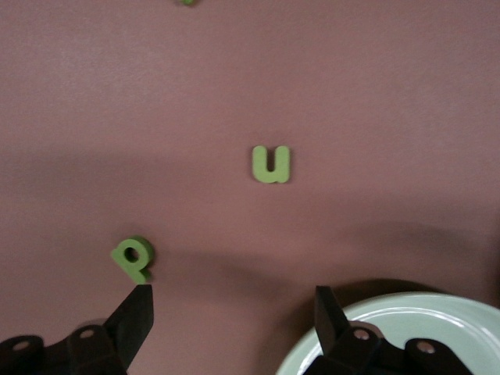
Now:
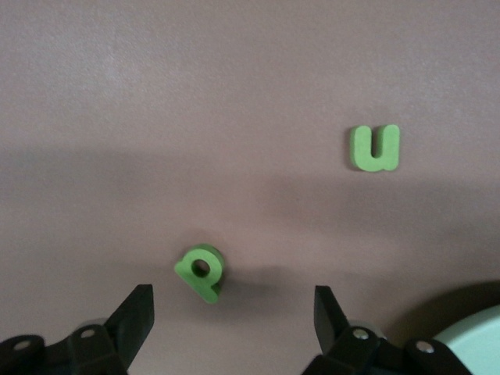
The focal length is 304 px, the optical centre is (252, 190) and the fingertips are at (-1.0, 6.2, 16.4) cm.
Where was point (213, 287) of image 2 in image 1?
[141, 271]
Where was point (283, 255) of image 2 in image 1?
[200, 247]
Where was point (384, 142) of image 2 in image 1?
[277, 160]
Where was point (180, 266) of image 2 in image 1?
[115, 253]
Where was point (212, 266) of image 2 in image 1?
[141, 253]
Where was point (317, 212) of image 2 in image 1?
[226, 214]
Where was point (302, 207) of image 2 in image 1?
[215, 209]
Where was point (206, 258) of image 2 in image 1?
[136, 247]
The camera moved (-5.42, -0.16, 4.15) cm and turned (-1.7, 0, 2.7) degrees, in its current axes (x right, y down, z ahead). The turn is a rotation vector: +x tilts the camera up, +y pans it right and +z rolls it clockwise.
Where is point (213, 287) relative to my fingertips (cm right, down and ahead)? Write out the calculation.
Match in image 1: (141, 271)
Lens distortion: small
Corrected for the turn = (141, 271) rotated by (1.7, 0, -2.7) degrees = (146, 266)
Disparity in x = 146 - 213 = -67 px
Pixels from centre = 146 - 252 = -106 px
Depth = (focal length × move right - pixels from centre × move ahead) / disparity = (304 × (-5.42) - (-106) × 4.15) / (-67) = (-1647.68 - (-439.9)) / (-67) = -1207.78 / (-67) = 18.0 cm
Right of the camera = (x - centre x) × depth / focal length = (213 - 252) × 18.0 / 304 = -2.3 cm
Down from the camera = (y - centre y) × depth / focal length = (287 - 190) × 18.0 / 304 = 5.7 cm
Offset = (right, down, depth) - fingertips = (-2.3, 5.7, 18.0) - (-1.0, 6.2, 16.4) = (-1.3, -0.5, 1.6) cm
Between the fingers? no
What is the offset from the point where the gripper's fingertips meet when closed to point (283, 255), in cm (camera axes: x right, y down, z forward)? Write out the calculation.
Match in image 1: (200, 247)
Lens distortion: small
Corrected for the turn = (200, 247) rotated by (1.7, 0, -2.7) degrees = (203, 240)
Disparity in x = 203 - 283 = -80 px
Pixels from centre = 203 - 252 = -49 px
Depth = (focal length × move right - pixels from centre × move ahead) / disparity = (304 × (-5.42) - (-49) × 4.15) / (-80) = (-1647.68 - (-203.35)) / (-80) = -1444.33 / (-80) = 18.1 cm
Right of the camera = (x - centre x) × depth / focal length = (283 - 252) × 18.1 / 304 = 1.8 cm
Down from the camera = (y - centre y) × depth / focal length = (255 - 190) × 18.1 / 304 = 3.9 cm
Offset = (right, down, depth) - fingertips = (1.8, 3.9, 18.1) - (-1.0, 6.2, 16.4) = (2.8, -2.3, 1.7) cm
Between the fingers? no
